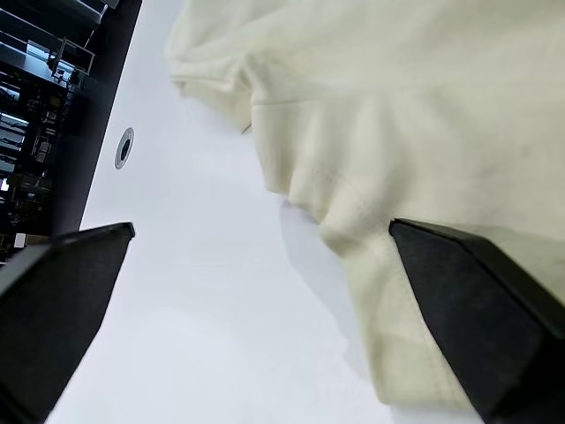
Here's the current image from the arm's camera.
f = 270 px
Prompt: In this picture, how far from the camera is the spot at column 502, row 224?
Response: Approx. 80 mm

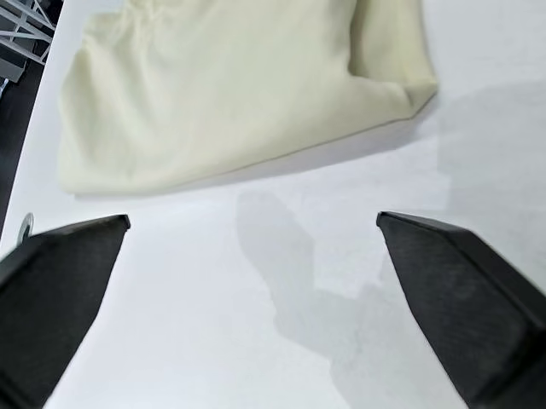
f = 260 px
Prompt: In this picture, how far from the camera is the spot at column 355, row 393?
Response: Approx. 116 mm

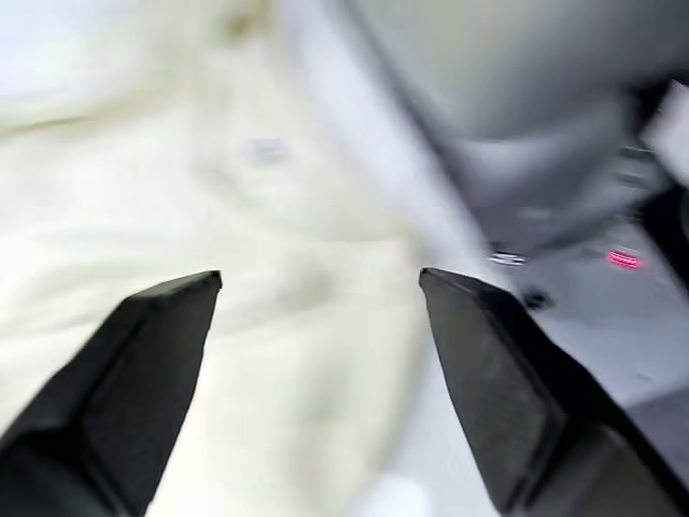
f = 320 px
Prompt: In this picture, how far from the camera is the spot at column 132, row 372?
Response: Approx. 61 mm

